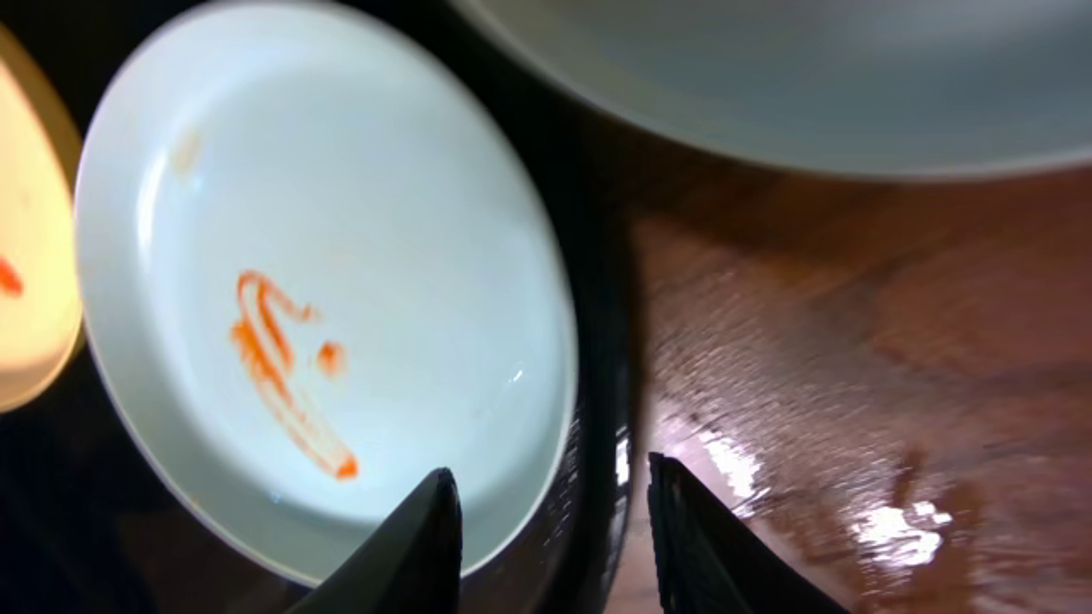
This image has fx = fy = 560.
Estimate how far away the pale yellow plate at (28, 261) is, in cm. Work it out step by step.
Actual span: about 13.1 cm
Edge pixels: (40, 74), (40, 393)
Span in pixels = 393 - 74 = 319 px
Depth = focal length * actual span / span in pixels = 560 * 13.1 / 319 = 23.0 cm
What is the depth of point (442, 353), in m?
0.173
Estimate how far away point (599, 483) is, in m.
0.167
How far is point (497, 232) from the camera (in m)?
0.157
